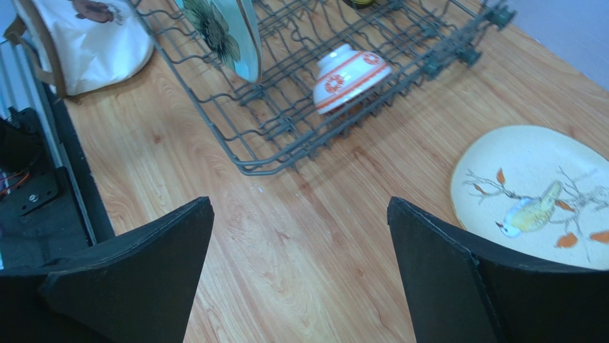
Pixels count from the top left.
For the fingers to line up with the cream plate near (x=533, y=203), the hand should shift 0.293 metres right.
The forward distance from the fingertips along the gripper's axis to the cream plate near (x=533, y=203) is 0.130 metres.
